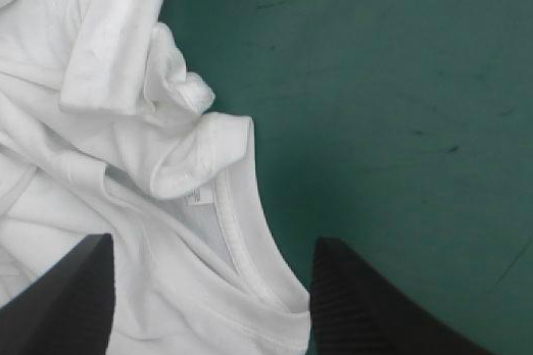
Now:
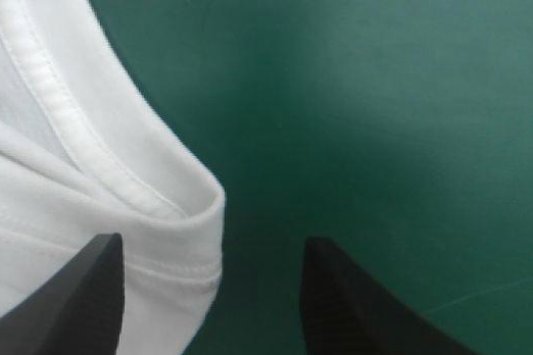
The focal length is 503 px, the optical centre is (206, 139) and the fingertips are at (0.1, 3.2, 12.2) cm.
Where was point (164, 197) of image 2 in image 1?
[281, 301]
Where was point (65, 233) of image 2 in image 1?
[231, 312]
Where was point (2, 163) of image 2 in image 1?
[209, 272]
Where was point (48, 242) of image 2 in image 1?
[222, 315]
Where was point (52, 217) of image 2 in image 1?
[226, 303]
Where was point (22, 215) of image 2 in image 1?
[212, 300]
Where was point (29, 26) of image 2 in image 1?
[231, 211]
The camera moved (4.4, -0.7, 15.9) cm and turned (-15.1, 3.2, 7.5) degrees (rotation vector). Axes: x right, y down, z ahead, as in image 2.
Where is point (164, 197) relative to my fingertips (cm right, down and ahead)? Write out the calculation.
Match in image 1: (281, 301)
Lens distortion: small
Corrected for the turn = (281, 301) rotated by (15.1, -3.2, -7.5) degrees = (261, 154)
Parallax in x = 261 - 164 = 97 px
Pixels from centre = 261 - 206 = 55 px
Depth = (focal length * move right - pixels from centre * move ahead) / parallax = (503 * 4.4 - 55 * 15.9) / 97 = (2213.2 - 874.5) / 97 = 1338.7 / 97 = 13.8 cm
Right of the camera = (x - centre x) * depth / focal length = (164 - 206) * 13.8 / 503 = -1.2 cm
Down from the camera = (y - centre y) * depth / focal length = (197 - 139) * 13.8 / 503 = 1.6 cm
From the fingertips = (right, down, depth) - fingertips = (-1.2, 1.6, 13.8) - (0.1, 3.2, 12.2) = (-1.3, -1.6, 1.6) cm
Would closing now pinch that exact spot? no
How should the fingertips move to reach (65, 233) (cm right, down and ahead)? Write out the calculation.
Match in image 1: (231, 312)
Lens distortion: small
Corrected for the turn = (231, 312) rotated by (15.1, -3.2, -7.5) degrees = (215, 171)
Parallax in x = 215 - 65 = 150 px
Pixels from centre = 215 - 206 = 9 px
Depth = (focal length * move right - pixels from centre * move ahead) / parallax = (503 * 4.4 - 9 * 15.9) / 150 = (2213.2 - 143.1) / 150 = 2070.1 / 150 = 13.8 cm
Right of the camera = (x - centre x) * depth / focal length = (65 - 206) * 13.8 / 503 = -3.9 cm
Down from the camera = (y - centre y) * depth / focal length = (233 - 139) * 13.8 / 503 = 2.6 cm
From the fingertips = (right, down, depth) - fingertips = (-3.9, 2.6, 13.8) - (0.1, 3.2, 12.2) = (-4.0, -0.6, 1.6) cm
Would closing now pinch that exact spot? no
